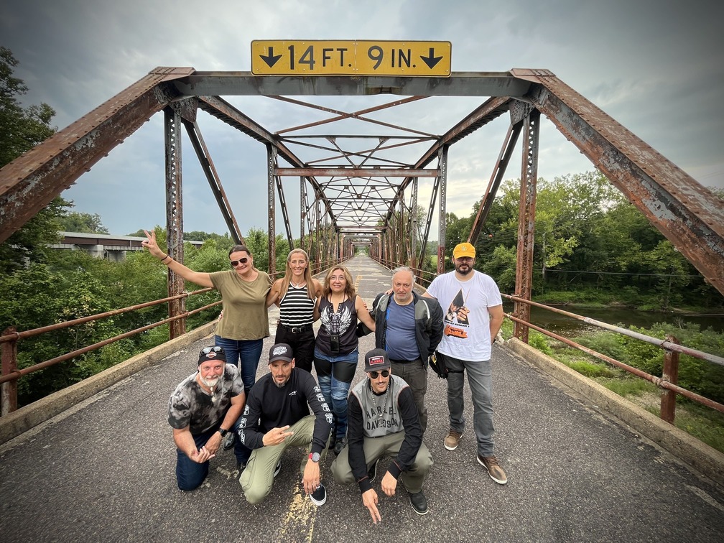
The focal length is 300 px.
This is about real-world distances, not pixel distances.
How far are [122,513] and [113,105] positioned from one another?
4128 mm

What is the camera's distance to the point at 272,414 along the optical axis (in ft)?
8.13

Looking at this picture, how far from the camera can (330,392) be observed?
2.87 meters

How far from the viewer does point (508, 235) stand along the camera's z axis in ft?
111

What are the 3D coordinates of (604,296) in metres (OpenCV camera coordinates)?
(23.64, 2.49, 29.58)

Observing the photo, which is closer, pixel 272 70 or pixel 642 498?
pixel 642 498

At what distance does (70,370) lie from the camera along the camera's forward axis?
11211 millimetres

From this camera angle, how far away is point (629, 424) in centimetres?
313

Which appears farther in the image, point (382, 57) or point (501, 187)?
point (501, 187)

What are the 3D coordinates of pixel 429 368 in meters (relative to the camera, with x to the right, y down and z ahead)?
(1.09, 1.59, 4.94)

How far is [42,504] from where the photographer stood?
2.16 metres

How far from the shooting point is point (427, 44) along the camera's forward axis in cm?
426

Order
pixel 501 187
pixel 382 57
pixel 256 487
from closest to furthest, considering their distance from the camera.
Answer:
pixel 256 487 < pixel 382 57 < pixel 501 187

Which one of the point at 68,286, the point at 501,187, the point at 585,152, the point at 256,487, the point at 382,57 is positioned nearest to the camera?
the point at 256,487

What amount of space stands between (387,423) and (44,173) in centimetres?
364

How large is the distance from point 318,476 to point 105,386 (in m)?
3.47

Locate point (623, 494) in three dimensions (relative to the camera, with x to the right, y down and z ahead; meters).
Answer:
(1.96, 1.67, 2.27)

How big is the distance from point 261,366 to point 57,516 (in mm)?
2867

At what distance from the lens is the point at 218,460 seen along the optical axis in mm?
2717

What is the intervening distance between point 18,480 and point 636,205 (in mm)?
5578

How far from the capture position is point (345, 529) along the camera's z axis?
2025 mm

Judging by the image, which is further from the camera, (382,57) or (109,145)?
(382,57)

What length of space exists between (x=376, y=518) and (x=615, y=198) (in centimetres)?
4179
